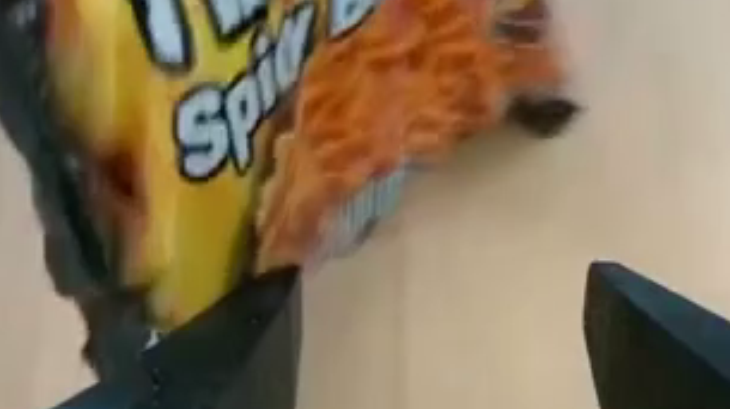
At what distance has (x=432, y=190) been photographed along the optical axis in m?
0.179

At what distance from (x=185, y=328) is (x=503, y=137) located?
118mm

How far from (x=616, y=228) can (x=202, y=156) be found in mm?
115

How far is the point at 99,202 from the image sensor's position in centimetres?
9.0

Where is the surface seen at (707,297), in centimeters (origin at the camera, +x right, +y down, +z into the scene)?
(7.6, 2.1, 17.3)

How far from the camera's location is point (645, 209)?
0.591 ft

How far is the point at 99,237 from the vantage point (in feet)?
0.303

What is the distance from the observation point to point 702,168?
0.608 feet

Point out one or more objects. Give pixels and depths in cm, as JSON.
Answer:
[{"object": "packet", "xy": [245, 32], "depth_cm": 9.4}]

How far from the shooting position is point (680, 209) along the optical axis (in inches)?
7.12

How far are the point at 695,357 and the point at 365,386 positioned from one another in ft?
0.308

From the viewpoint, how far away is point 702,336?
0.081 m

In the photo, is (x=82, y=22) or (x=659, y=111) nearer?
(x=82, y=22)

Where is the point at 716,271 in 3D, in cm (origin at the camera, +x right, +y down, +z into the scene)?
(8.0, 1.5, 17.6)

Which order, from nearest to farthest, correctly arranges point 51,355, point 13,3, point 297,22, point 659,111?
point 13,3 < point 297,22 < point 51,355 < point 659,111

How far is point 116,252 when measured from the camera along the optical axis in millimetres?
93

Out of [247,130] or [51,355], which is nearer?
[247,130]

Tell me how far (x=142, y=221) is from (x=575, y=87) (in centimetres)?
13.1
